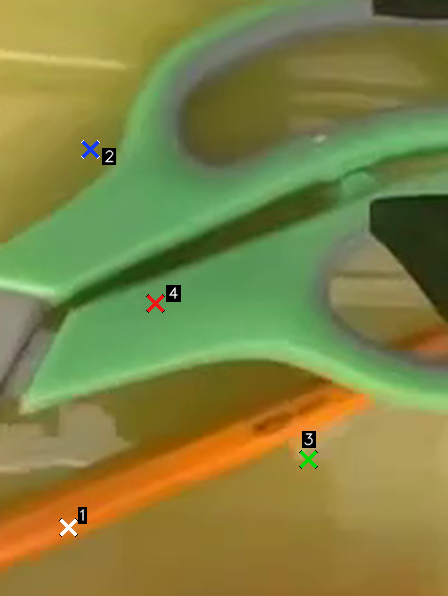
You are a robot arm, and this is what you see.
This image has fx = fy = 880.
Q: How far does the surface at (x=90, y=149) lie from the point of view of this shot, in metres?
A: 0.149 m
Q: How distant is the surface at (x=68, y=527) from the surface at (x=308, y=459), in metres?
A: 0.042 m
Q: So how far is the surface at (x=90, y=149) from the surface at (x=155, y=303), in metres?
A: 0.030 m
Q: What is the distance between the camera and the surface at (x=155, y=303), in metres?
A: 0.140 m
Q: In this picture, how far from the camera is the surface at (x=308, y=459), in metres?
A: 0.156 m
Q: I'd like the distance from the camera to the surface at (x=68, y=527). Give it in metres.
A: 0.140 m
